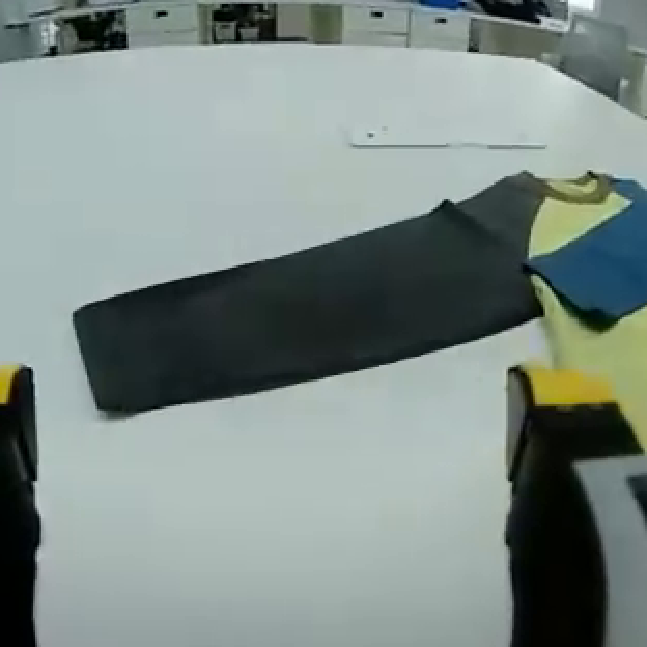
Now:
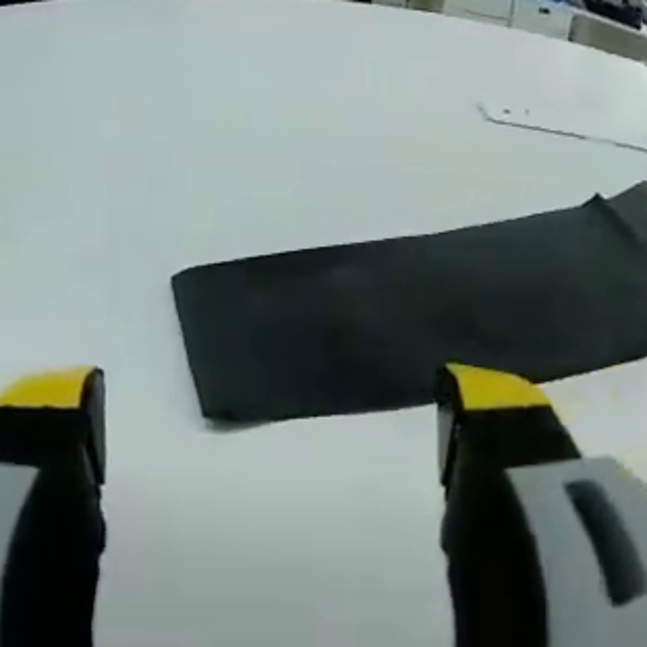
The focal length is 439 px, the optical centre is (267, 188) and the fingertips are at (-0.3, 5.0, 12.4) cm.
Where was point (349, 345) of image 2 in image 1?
[215, 349]
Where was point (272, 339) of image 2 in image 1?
[152, 351]
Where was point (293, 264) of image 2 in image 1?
[169, 292]
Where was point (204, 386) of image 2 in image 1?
[99, 390]
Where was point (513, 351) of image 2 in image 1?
[357, 343]
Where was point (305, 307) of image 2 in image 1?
[179, 325]
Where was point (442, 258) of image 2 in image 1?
[294, 274]
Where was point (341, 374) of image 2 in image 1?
[208, 372]
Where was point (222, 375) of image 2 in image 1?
[115, 382]
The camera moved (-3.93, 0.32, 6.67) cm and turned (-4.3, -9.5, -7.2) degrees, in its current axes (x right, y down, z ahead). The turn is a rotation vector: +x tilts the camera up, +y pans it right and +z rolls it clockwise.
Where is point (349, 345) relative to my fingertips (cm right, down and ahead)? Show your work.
Match in image 1: (215, 349)
Lens distortion: too large to triangulate
Depth: about 18.5 cm
Right of the camera: about 3.7 cm
Down from the camera: about 7.0 cm
Offset = (right, down, depth) - fingertips = (3.7, 7.0, 18.5) - (-0.3, 5.0, 12.4) = (4.0, 2.0, 6.1) cm
Would the fingertips close on that exact spot? no
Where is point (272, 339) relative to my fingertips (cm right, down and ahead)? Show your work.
Match in image 1: (152, 351)
Lens distortion: too large to triangulate
Depth: about 18.7 cm
Right of the camera: about 0.2 cm
Down from the camera: about 6.7 cm
Offset = (right, down, depth) - fingertips = (0.2, 6.7, 18.7) - (-0.3, 5.0, 12.4) = (0.5, 1.7, 6.3) cm
Would the fingertips close on that exact spot? no
